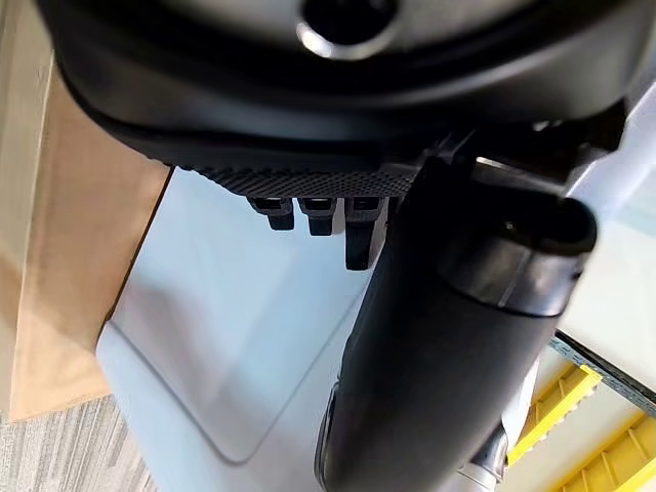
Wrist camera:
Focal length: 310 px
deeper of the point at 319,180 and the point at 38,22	The point at 38,22.
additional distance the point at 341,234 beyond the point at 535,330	0.12 m.
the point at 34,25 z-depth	0.21 m.
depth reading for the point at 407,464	0.08 m.
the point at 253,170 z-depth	0.07 m.
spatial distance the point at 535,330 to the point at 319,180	0.06 m.
